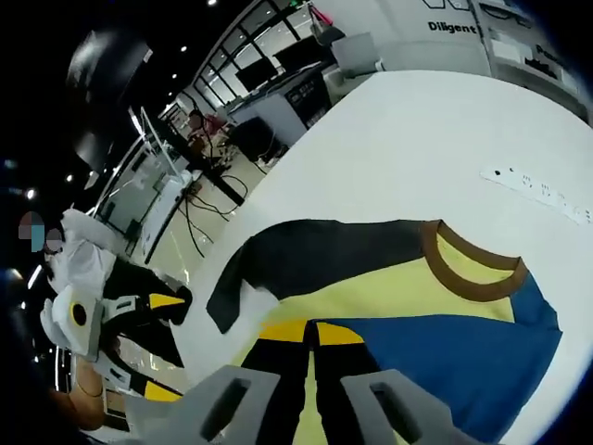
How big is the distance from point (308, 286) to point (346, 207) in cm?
13.2

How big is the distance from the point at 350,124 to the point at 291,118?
5.415ft

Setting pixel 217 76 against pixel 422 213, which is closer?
pixel 422 213

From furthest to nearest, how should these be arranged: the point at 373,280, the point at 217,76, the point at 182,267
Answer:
the point at 217,76 > the point at 182,267 > the point at 373,280

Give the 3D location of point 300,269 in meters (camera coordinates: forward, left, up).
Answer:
(0.269, 0.010, -0.051)

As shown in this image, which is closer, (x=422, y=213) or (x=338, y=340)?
(x=338, y=340)

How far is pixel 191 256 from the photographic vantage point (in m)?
2.193

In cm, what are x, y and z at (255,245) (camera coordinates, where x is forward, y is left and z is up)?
(32.0, 8.8, -2.1)

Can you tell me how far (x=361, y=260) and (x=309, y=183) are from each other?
203 mm

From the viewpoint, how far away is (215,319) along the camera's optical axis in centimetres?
30.1

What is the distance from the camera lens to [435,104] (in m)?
0.331

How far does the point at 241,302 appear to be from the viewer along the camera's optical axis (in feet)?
0.963

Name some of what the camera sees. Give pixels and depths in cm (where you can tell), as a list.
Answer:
- white power strip (536, 190)
- blue sleeve (445, 357): 12.3 cm
- brown collar (468, 273): 15.5 cm

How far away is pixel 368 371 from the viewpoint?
2.40 inches

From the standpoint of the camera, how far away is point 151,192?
13.928ft

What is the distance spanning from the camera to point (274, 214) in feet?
1.220

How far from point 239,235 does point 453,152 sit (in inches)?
17.42

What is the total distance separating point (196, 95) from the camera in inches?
166.13
